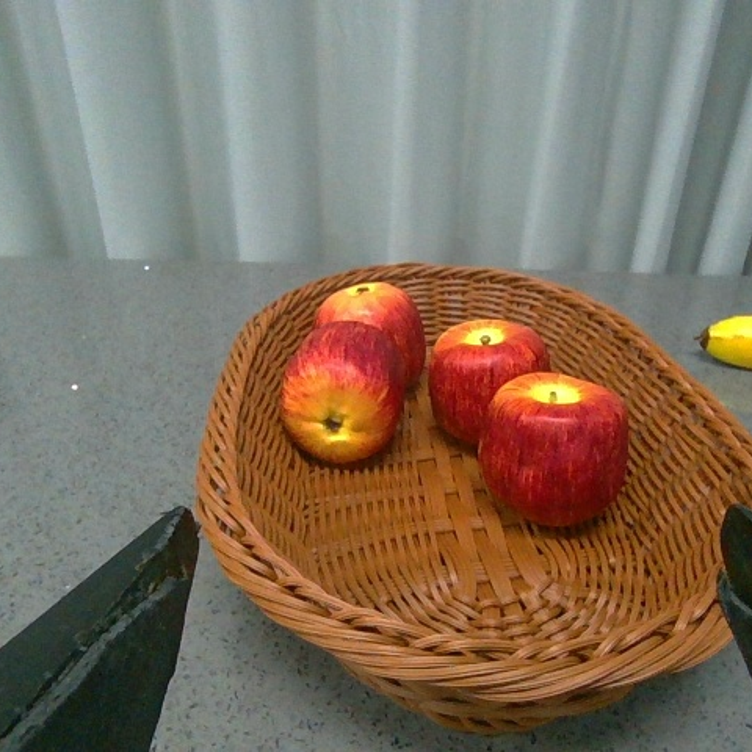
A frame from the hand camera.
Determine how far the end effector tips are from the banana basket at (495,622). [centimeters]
17.4 cm.
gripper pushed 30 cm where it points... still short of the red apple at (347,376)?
No.
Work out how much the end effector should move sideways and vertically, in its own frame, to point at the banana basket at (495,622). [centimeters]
Right: 3.3 cm / down: 14.2 cm.
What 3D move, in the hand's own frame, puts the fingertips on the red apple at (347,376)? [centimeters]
Left: 3.1 cm / down: 8.2 cm / forward: 19.4 cm.
